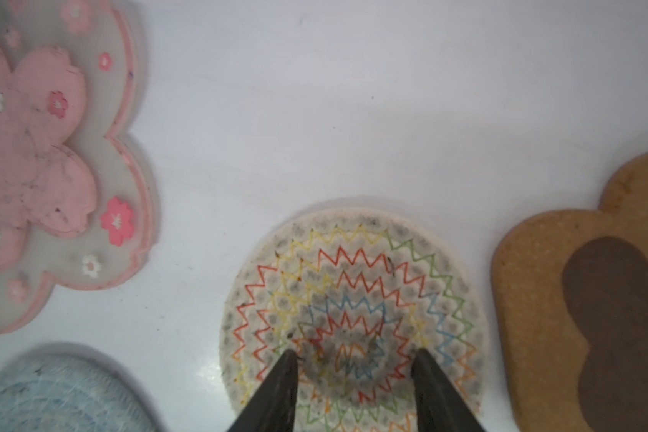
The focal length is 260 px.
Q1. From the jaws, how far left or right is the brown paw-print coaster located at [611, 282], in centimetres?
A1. Right: 9 cm

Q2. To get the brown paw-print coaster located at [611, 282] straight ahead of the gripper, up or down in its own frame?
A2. Up

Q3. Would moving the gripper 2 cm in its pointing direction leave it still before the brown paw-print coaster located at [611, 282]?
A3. No

